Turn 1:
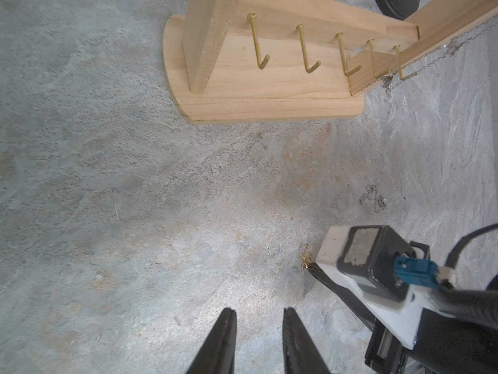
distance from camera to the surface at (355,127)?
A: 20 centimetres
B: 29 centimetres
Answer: B
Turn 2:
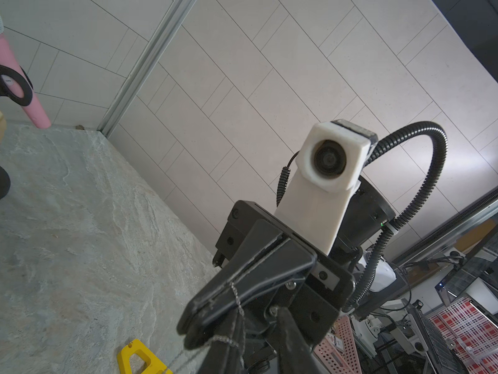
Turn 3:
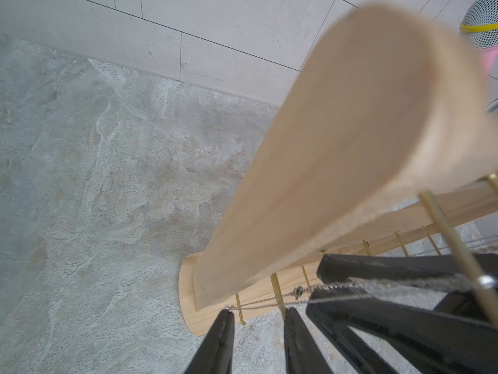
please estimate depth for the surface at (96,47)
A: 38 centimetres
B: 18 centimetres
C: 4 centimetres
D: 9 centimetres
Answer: A
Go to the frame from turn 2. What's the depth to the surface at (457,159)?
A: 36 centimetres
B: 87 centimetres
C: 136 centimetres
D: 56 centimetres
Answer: D
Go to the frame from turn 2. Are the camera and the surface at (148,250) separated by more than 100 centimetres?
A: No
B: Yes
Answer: A
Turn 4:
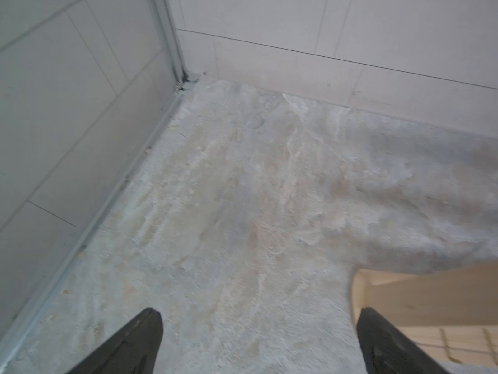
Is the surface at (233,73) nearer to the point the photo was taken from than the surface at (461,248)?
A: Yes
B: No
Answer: B
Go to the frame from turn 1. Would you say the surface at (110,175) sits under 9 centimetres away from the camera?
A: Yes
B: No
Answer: B
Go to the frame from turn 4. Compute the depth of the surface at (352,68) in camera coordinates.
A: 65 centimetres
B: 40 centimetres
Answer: B
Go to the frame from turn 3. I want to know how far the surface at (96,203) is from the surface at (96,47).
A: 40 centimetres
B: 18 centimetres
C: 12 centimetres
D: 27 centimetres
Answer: D
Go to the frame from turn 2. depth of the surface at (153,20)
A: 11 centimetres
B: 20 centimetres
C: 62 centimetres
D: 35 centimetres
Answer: C
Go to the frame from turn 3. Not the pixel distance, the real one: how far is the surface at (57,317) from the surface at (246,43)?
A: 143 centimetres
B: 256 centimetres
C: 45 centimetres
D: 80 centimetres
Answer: C
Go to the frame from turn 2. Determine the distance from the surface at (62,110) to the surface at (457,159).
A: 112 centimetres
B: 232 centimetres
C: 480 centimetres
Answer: A
